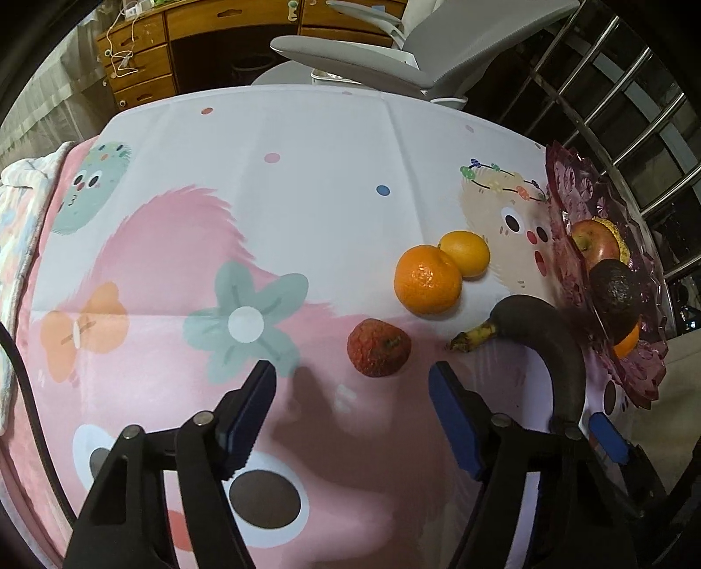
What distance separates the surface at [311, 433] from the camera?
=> 5.2 in
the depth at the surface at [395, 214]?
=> 7.3 in
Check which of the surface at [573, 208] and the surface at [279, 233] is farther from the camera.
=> the surface at [573, 208]
